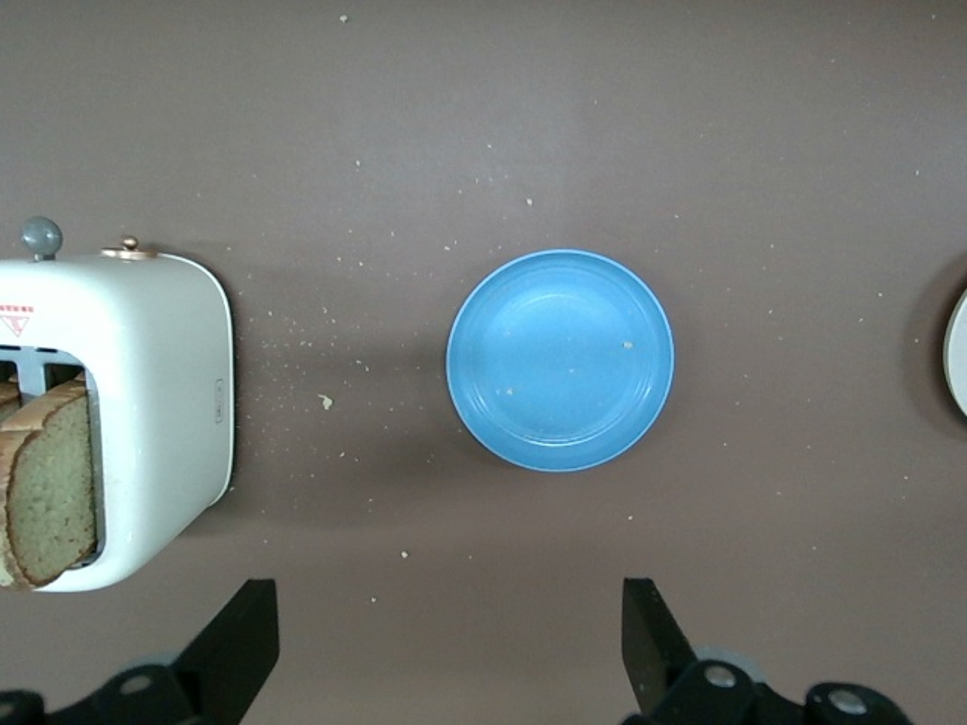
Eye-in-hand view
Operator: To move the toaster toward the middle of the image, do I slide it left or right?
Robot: right
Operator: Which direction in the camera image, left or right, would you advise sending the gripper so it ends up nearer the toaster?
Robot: left
